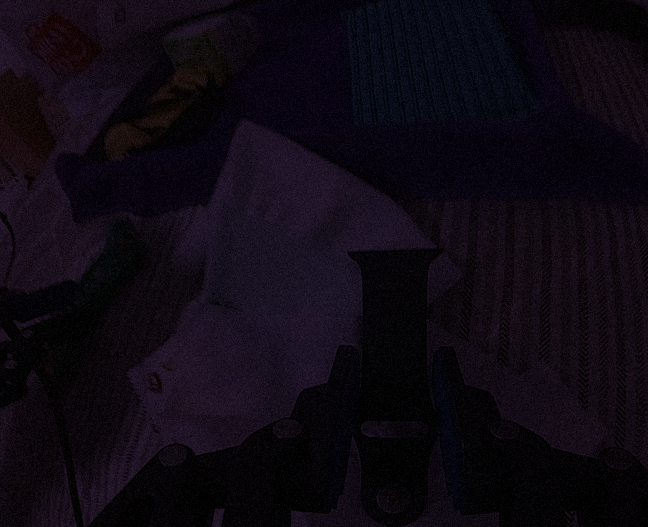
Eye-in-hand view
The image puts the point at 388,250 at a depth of 5.1 inches.
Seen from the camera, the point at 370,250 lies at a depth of 5.1 inches.
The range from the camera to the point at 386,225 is 5.6 inches.
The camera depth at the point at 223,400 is 4.9 inches.
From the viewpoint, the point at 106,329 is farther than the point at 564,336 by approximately 3.3 inches.
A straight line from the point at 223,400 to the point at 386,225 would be 3.5 inches long.
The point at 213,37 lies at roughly 10.0 inches from the camera.
